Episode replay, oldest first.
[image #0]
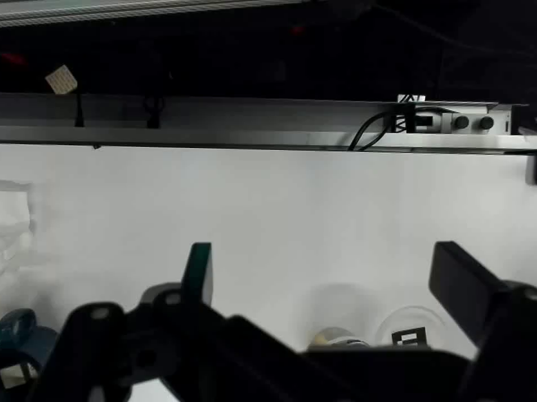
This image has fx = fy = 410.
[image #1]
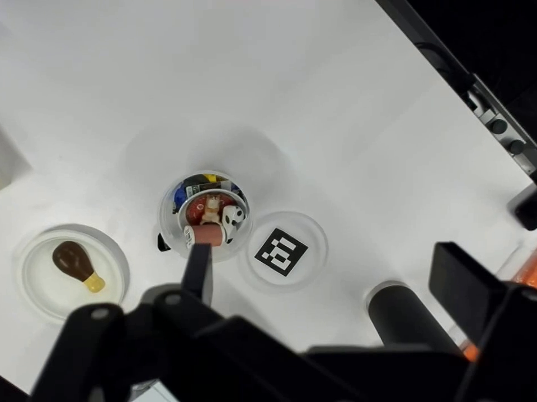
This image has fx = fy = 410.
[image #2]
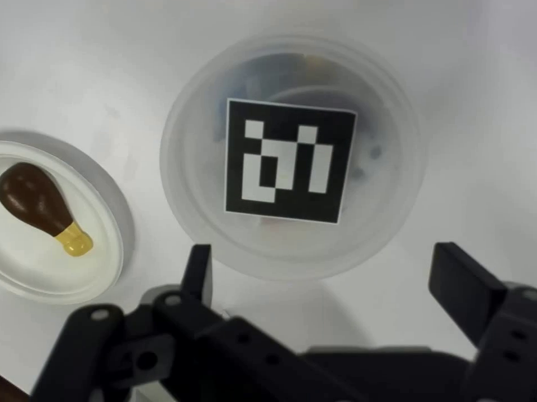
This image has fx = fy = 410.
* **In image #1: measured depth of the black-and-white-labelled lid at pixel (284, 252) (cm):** 58.0
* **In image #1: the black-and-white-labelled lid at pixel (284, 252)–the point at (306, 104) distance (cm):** 20.4
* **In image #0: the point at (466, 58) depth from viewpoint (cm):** 151.3
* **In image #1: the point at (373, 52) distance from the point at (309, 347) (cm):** 42.5
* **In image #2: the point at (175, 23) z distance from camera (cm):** 24.3
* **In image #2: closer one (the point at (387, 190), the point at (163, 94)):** point at (387, 190)
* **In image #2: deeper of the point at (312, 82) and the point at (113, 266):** point at (113, 266)
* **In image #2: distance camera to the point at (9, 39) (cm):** 25.9
